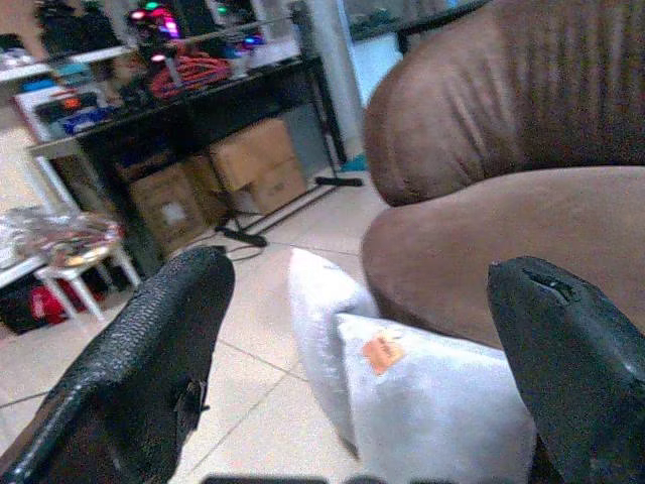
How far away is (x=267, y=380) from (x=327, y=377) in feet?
1.53

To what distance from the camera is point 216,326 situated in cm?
8.8

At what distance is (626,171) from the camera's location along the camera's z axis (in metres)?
0.74

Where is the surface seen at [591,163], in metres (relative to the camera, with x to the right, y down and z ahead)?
(0.519, -0.154, 0.802)

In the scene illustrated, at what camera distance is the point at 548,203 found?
0.67 meters

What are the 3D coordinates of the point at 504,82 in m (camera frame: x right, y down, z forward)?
(0.364, -0.328, 0.837)

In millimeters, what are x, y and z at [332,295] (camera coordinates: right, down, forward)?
(7, 83, 632)

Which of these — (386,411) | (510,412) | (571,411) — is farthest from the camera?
(386,411)

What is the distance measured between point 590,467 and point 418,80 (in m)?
0.87

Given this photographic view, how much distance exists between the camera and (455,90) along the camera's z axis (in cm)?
84.7

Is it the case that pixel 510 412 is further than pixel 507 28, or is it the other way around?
pixel 507 28

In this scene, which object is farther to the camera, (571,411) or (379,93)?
(379,93)

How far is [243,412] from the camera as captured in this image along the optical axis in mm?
1010

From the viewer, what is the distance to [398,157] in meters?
0.84

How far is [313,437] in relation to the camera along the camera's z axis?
89.4cm

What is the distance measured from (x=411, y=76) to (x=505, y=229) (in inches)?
16.05

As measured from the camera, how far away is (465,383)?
466 millimetres

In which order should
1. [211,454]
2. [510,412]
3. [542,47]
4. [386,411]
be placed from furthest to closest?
[211,454] → [542,47] → [386,411] → [510,412]

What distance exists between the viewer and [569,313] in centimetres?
7.1

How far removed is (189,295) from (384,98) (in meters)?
0.85

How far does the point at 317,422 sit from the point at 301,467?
4.23 inches

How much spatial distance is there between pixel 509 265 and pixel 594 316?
1.01 inches

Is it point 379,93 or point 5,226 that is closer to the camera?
point 379,93
